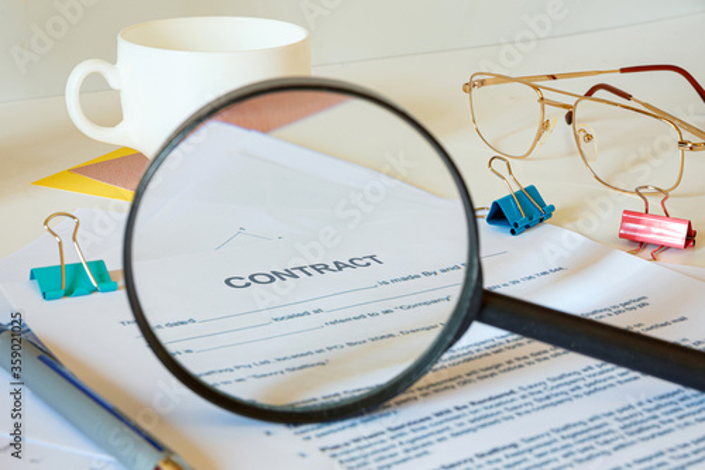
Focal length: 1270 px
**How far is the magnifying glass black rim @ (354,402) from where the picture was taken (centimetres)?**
about 32.6 cm

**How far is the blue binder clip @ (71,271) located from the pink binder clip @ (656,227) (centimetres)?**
about 18.8 cm

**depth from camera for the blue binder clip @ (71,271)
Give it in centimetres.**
about 38.8 cm

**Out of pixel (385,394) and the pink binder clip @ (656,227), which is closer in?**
pixel (385,394)

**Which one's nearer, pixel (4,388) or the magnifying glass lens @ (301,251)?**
pixel (4,388)

